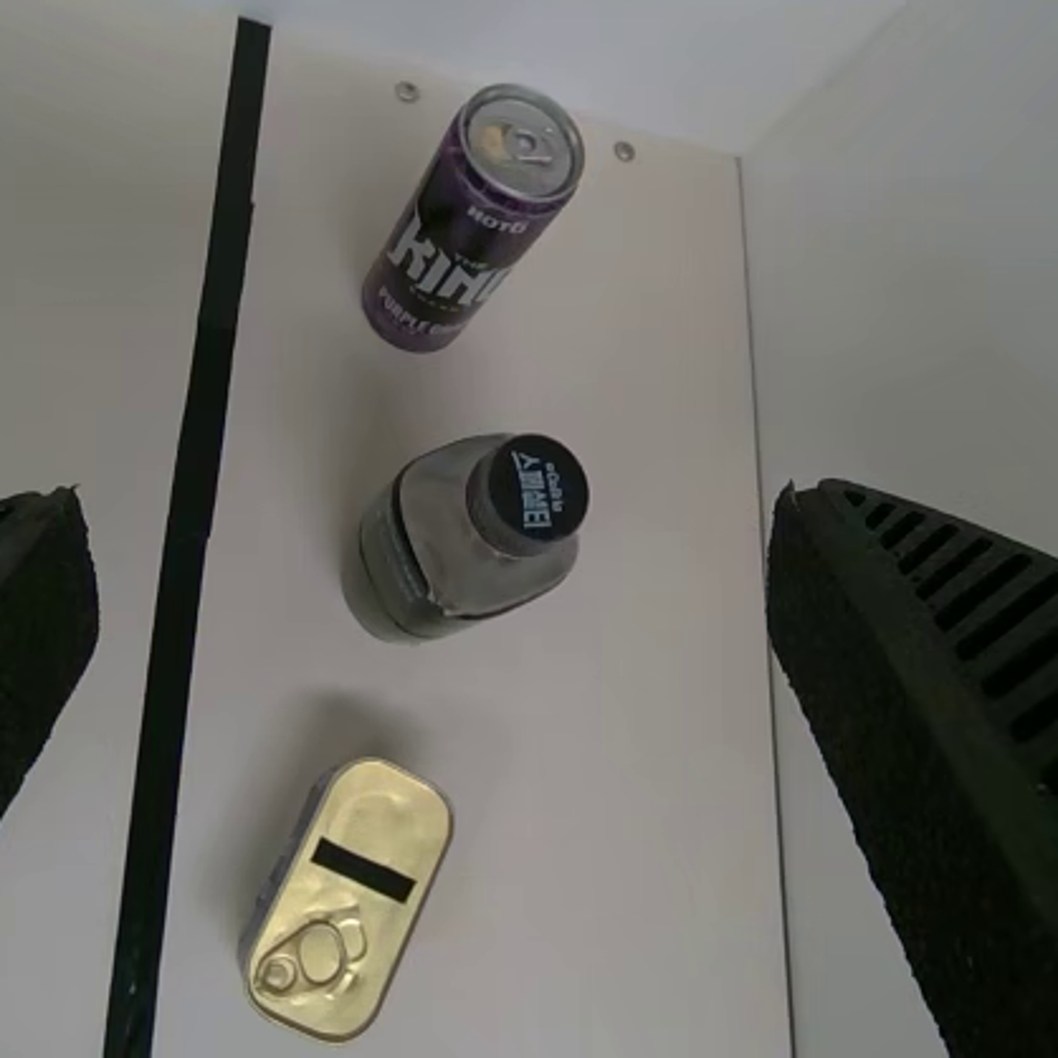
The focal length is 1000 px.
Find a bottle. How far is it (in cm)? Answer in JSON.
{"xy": [469, 537], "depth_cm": 34.9}
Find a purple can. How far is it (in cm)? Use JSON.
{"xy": [504, 173], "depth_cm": 39.2}
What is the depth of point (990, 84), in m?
0.46
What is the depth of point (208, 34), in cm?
53.5
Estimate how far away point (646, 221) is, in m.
0.61
